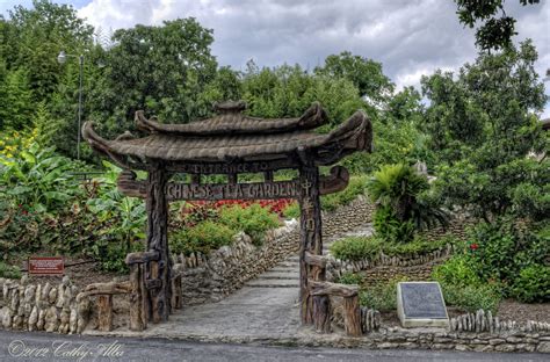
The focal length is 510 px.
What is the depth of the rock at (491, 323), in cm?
835.2
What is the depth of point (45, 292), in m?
9.695
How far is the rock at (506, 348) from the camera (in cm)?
816.4
